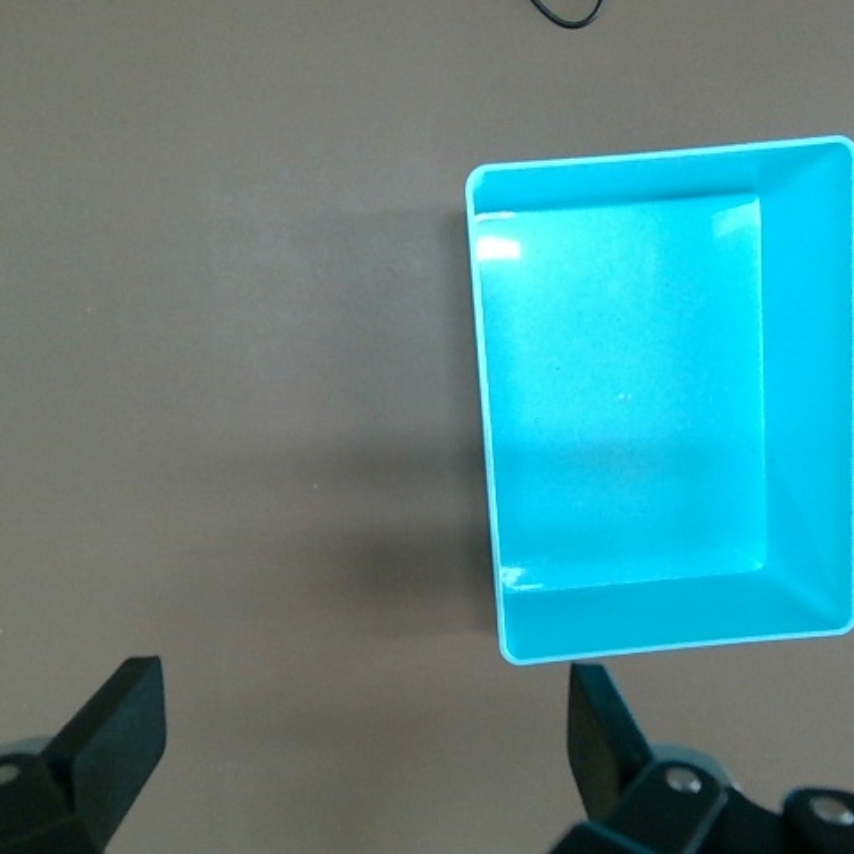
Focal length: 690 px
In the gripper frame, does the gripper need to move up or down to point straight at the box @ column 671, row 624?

Down.

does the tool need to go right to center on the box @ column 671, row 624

Yes.

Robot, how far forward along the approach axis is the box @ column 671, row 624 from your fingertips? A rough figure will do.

Approximately 31 centimetres.

